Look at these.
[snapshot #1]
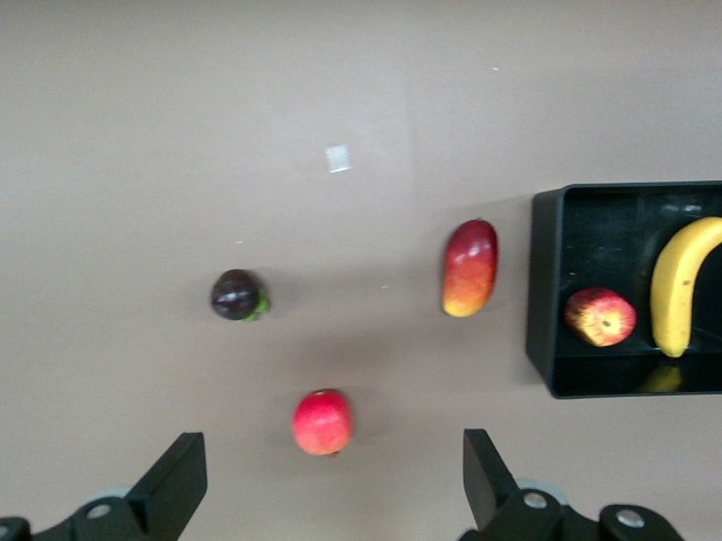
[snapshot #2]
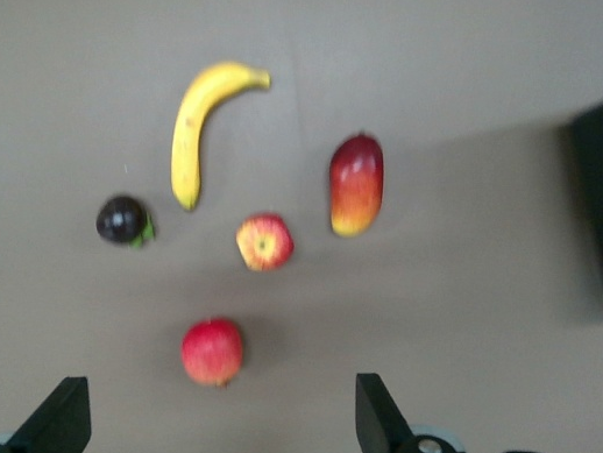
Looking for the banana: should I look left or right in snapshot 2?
left
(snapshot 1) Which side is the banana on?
right
